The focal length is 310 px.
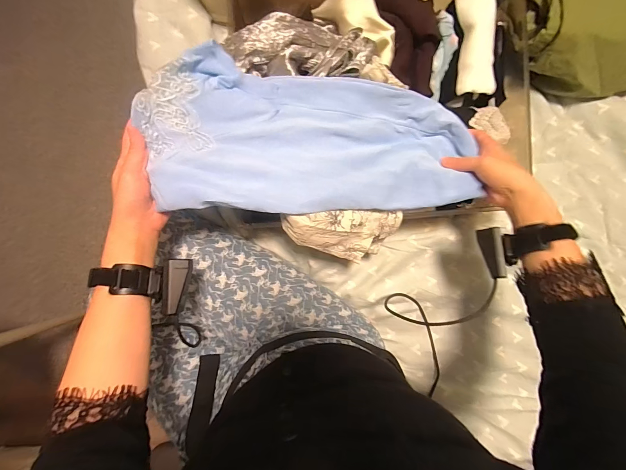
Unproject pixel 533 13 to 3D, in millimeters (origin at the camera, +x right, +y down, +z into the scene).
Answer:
(370, -370, 512)

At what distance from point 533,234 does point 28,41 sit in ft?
5.59

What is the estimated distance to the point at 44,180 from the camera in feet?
4.23

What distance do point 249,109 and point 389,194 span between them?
224 mm

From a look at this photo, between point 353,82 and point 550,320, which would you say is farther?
point 353,82

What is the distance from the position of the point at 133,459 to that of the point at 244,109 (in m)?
0.39

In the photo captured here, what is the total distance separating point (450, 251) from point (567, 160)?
29.7cm

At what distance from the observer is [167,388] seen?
494 millimetres

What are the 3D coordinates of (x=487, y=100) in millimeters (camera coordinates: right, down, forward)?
(300, -232, 527)

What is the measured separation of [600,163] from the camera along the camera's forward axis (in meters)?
0.59

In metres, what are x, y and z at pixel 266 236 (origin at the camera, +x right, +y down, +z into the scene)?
(-0.090, 0.003, 0.591)

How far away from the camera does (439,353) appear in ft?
1.93

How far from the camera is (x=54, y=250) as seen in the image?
132.5 cm

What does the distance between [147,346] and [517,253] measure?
471 millimetres

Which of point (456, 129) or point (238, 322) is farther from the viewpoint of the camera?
point (238, 322)

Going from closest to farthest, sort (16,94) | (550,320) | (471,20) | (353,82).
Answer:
(550,320), (353,82), (471,20), (16,94)

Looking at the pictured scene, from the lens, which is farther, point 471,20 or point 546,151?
point 546,151

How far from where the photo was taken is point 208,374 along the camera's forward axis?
1.631 ft

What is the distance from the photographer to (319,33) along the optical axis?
1.463 feet

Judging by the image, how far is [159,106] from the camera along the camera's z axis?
1.161ft

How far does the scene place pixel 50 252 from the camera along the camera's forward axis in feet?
4.32

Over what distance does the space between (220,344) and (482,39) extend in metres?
0.66

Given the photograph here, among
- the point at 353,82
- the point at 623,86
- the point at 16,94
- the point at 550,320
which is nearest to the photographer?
the point at 550,320
